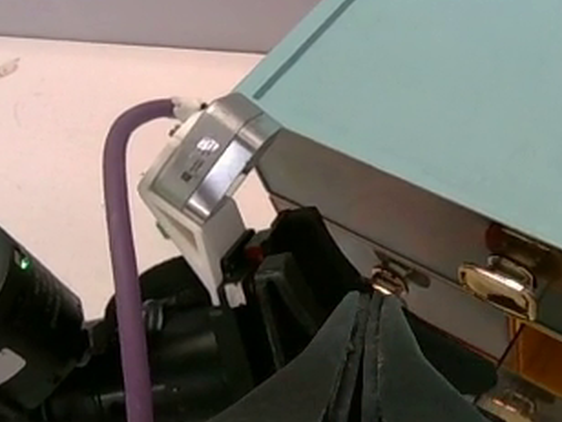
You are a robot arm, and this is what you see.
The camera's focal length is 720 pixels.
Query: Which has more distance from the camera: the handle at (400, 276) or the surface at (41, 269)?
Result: handle at (400, 276)
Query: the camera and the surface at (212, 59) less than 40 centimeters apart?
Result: no
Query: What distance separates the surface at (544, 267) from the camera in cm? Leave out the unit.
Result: 29.8
